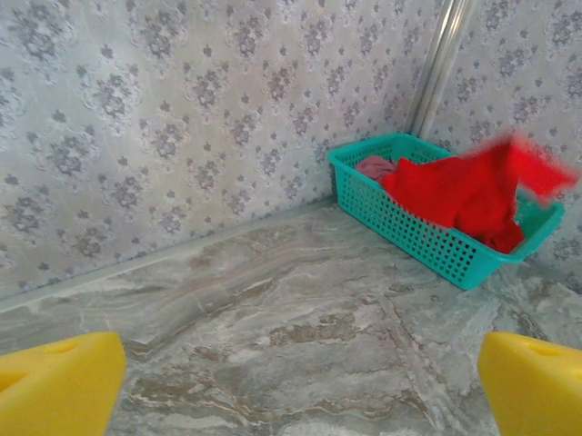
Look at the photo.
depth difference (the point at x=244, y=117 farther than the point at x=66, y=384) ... 45.0 cm
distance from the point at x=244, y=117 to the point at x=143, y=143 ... 14.8 cm
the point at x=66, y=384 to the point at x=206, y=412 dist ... 32.6 cm
